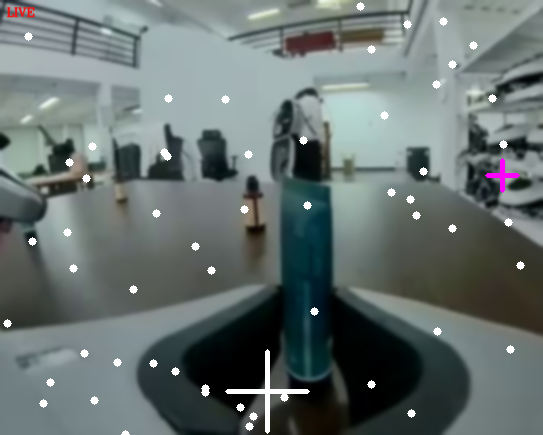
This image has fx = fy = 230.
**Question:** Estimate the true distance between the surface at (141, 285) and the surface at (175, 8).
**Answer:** About 7.72 metres.

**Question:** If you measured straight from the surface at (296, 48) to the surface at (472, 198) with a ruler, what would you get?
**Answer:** The distance is about 4.88 metres.

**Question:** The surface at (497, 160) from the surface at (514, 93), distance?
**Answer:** Looks like 0.48 metres.

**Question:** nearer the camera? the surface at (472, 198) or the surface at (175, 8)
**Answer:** the surface at (472, 198)

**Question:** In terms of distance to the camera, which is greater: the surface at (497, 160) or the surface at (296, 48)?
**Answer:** Farther: the surface at (296, 48)

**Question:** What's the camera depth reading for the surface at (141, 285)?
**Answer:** Estimated at 0.23 metres.

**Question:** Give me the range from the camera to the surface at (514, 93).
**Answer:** Roughly 0.78 metres.

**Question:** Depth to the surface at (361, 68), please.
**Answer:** 3.92 metres from the camera.

